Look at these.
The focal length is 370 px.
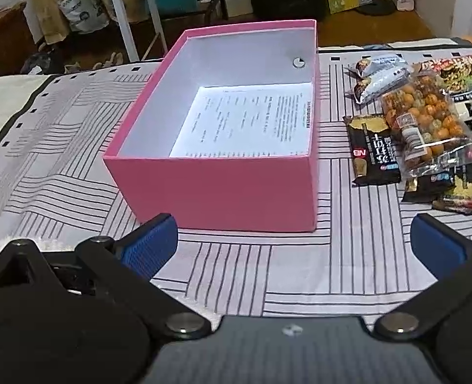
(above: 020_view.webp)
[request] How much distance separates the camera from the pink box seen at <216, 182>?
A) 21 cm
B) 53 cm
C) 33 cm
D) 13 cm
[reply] C
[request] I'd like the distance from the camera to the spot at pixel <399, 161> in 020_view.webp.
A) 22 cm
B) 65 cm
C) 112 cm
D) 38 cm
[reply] D
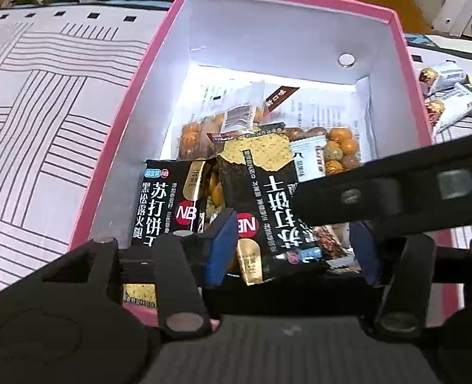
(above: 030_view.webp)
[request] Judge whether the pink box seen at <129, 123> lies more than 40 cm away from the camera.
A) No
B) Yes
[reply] A
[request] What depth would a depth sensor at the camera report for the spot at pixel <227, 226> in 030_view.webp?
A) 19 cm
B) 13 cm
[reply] B
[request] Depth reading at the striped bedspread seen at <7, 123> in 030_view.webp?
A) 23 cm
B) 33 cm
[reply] B
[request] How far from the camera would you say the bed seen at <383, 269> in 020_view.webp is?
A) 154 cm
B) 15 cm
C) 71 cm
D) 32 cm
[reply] D
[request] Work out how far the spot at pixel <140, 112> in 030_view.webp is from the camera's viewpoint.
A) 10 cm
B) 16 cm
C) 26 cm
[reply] C
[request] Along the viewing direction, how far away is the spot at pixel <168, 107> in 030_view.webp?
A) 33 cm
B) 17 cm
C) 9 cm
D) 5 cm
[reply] A
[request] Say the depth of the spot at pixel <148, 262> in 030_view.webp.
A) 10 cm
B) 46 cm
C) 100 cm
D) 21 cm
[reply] A
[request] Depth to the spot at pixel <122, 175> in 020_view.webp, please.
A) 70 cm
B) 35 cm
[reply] B
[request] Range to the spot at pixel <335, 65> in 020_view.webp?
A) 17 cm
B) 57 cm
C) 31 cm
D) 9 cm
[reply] B
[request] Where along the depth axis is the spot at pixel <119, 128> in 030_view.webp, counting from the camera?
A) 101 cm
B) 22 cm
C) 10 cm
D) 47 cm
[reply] B
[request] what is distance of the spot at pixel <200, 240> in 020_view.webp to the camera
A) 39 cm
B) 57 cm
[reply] A
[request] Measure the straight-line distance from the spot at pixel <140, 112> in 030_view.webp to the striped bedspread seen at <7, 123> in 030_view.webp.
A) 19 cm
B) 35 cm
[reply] A
